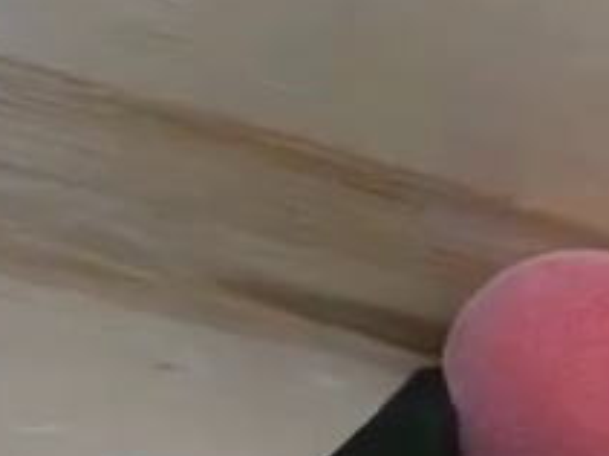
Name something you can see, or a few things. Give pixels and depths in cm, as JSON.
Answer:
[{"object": "small round pink fruit", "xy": [587, 396], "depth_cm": 8.4}]

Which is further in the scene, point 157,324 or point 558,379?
point 157,324

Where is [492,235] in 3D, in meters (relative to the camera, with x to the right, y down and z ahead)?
(0.021, 0.001, 0.103)

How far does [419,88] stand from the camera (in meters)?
0.10

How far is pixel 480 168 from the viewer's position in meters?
0.10

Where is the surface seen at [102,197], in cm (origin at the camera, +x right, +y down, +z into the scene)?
(-2.1, -0.3, 10.9)

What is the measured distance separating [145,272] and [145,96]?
0.068 feet

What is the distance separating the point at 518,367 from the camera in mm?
87

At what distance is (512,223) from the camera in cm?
10.3

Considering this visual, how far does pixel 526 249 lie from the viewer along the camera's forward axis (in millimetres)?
104

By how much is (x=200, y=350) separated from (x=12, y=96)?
0.113 feet

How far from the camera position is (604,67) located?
0.09 meters

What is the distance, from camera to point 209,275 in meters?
0.11

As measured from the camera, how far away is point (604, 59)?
94 mm

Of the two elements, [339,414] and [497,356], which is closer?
[497,356]

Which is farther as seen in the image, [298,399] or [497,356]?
[298,399]

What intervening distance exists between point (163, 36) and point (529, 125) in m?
0.04

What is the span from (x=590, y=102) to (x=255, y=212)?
38mm
